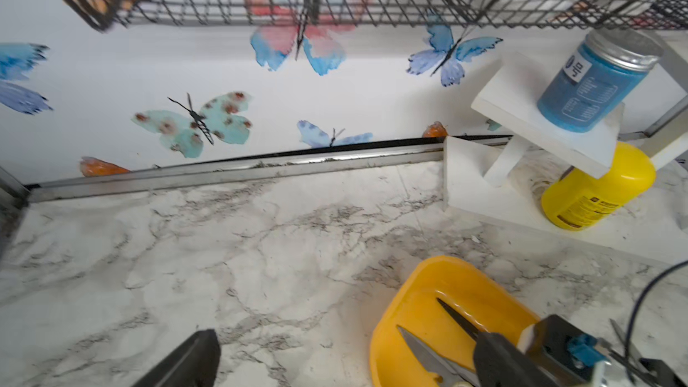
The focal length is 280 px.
Operator: If a waterline drawn on the image rose steadily from its bottom edge, which of the blue jar at (x=612, y=61) or the yellow bottle at (x=581, y=198) would it reach first?
A: the blue jar
B: the yellow bottle
Robot: B
Operator: If you push the yellow bottle at (x=581, y=198) sideways from its right side, as seen from the camera, does it move toward the gripper or away from the gripper?
A: toward the gripper
B: away from the gripper
Robot: A
